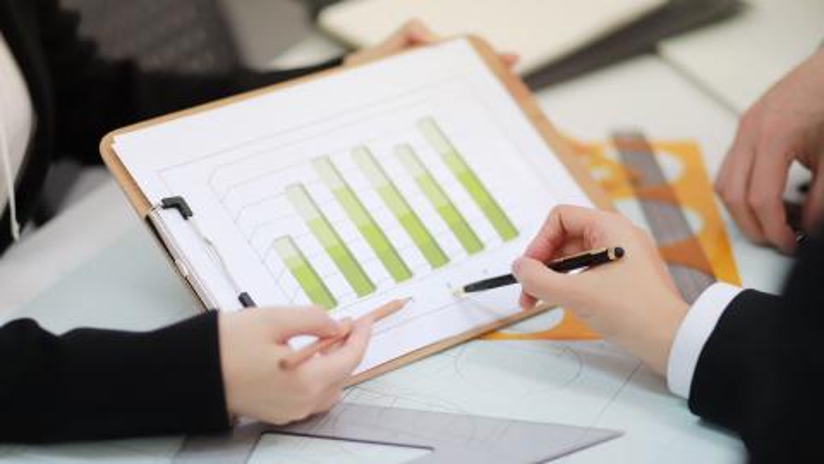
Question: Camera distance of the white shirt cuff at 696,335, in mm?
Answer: Somewhere near 860 millimetres.

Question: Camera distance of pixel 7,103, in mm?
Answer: Somewhere near 1016 millimetres.

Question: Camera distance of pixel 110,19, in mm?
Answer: Somewhere near 1280 millimetres.

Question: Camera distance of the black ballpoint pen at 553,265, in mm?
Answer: Somewhere near 907 millimetres.

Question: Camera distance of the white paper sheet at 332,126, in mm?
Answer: Somewhere near 997 millimetres.

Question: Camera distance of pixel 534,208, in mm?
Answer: Somewhere near 991 millimetres.

